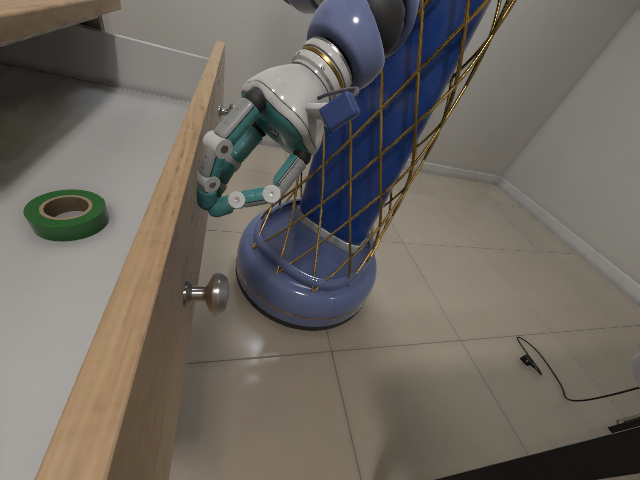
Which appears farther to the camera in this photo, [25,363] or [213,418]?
[213,418]

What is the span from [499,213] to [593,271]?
736mm

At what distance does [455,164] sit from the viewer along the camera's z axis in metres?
2.518

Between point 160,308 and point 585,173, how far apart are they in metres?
2.981

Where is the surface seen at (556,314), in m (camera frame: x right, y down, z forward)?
(1.306, 0.411, 1.471)

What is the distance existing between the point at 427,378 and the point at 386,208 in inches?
43.60

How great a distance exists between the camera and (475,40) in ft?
5.943

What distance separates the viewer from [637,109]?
72.72 inches

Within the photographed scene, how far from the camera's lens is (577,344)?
1337mm

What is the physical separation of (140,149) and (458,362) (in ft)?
4.048

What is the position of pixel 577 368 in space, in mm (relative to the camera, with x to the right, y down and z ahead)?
(1178, 588, 1218)

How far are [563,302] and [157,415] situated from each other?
2.109 m

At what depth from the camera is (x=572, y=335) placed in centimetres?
137.7

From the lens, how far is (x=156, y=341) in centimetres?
12.7

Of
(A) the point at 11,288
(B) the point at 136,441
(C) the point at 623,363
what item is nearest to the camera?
(B) the point at 136,441

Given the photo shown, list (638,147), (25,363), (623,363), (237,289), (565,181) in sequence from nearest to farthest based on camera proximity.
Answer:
(25,363) < (237,289) < (623,363) < (638,147) < (565,181)

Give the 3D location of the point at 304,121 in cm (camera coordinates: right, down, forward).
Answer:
(-1.3, -10.3, 23.2)

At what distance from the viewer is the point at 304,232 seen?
3.553ft

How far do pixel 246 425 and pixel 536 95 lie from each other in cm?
298.6

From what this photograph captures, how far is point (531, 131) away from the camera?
242.7 cm

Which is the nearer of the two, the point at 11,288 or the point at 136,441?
the point at 136,441

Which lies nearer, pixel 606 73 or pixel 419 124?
pixel 419 124

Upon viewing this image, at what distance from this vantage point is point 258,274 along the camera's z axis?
0.898m
